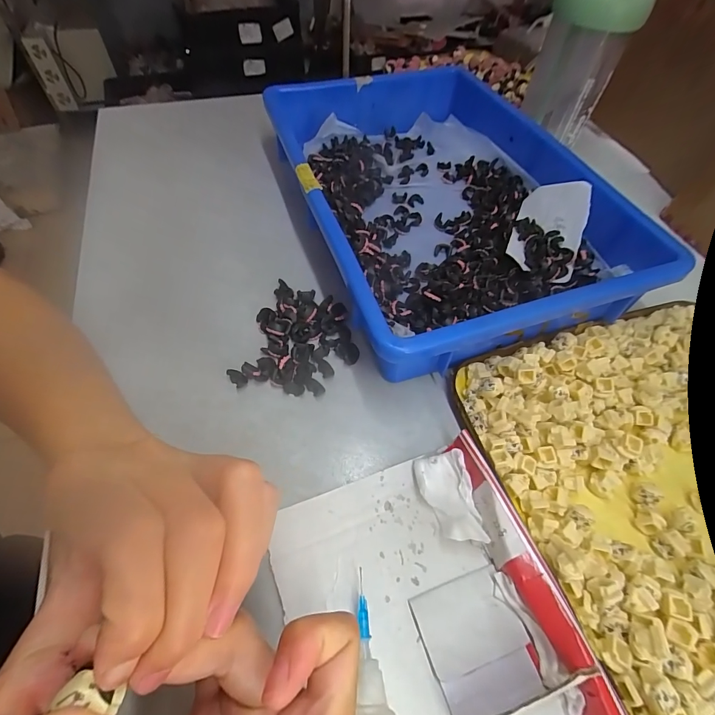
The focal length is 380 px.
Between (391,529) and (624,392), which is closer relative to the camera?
(391,529)

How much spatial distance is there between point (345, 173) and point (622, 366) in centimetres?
31.5

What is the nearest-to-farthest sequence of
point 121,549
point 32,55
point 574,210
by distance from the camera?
point 121,549
point 574,210
point 32,55

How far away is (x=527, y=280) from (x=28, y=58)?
225.0 cm

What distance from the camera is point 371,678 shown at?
0.172 m

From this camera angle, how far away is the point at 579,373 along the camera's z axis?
0.870 ft

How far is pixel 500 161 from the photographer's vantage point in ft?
1.317

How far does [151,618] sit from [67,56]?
235.5 centimetres

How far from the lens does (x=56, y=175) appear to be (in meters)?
1.611

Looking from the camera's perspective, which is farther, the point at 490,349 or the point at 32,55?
the point at 32,55

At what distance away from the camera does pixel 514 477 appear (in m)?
0.230

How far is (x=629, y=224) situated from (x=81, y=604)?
39.8 cm

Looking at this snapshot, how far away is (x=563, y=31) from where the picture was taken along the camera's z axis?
0.350m

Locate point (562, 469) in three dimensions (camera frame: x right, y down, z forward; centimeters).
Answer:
(13.0, 7.1, 23.8)

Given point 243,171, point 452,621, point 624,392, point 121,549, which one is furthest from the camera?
point 243,171

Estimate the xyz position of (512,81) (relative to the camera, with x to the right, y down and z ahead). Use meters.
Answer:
(0.216, -0.384, 0.523)

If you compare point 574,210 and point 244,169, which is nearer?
point 574,210

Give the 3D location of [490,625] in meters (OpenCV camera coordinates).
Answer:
(0.069, 0.139, 0.195)

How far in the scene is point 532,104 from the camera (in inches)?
17.56

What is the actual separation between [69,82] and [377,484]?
2280 millimetres

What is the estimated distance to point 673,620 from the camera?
0.630 ft

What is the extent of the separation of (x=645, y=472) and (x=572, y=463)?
0.148 ft

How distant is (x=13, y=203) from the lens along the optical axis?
1.514 m
